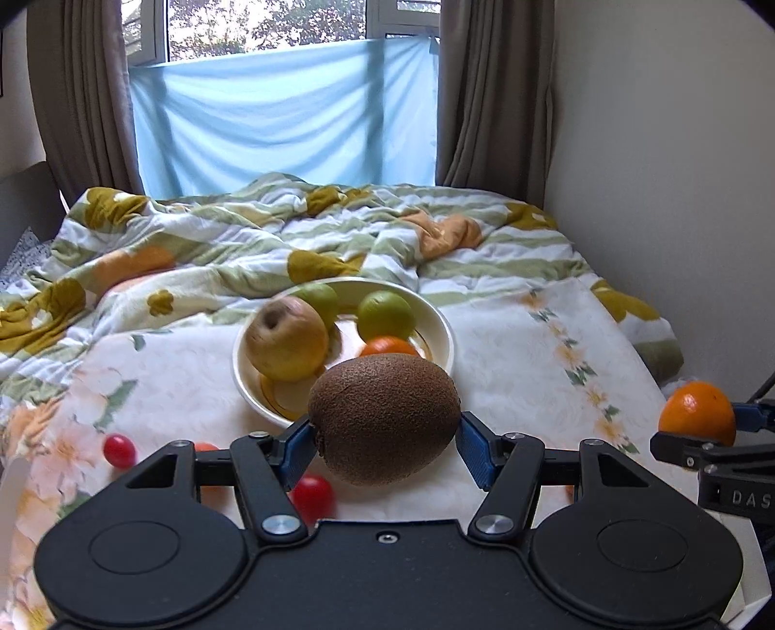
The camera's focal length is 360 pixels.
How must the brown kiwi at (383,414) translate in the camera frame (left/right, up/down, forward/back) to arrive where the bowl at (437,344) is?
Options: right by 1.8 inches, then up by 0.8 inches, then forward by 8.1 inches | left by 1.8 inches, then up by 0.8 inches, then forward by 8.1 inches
right by 1.8 inches, then up by 0.8 inches, then forward by 8.1 inches

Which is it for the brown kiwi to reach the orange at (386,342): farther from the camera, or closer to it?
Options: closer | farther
farther

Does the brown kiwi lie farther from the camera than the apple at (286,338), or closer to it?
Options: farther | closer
closer

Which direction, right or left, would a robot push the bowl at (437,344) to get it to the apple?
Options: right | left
left

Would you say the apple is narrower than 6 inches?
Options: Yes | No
Yes

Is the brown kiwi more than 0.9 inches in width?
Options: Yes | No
Yes

